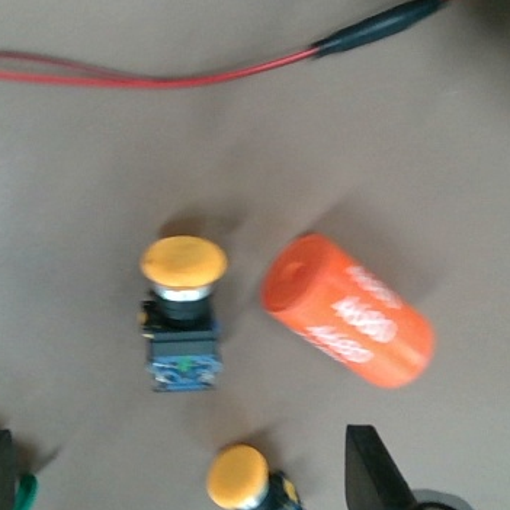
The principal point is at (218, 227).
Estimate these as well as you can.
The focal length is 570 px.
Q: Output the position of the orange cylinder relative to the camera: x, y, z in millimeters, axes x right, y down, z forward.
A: [45, 28, 254]
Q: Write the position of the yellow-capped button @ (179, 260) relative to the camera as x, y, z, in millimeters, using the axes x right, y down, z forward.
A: [-18, 16, 262]
